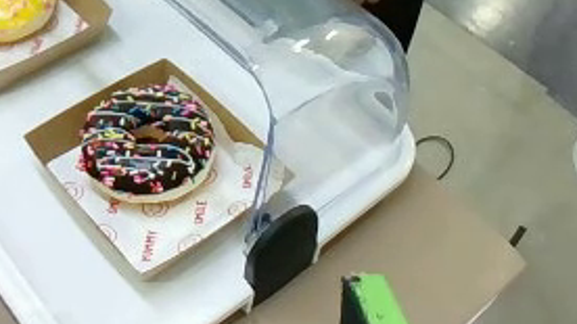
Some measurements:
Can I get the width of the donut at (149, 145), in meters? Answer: Around 0.092 m across.
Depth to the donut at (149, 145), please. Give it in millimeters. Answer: 508 mm or so.
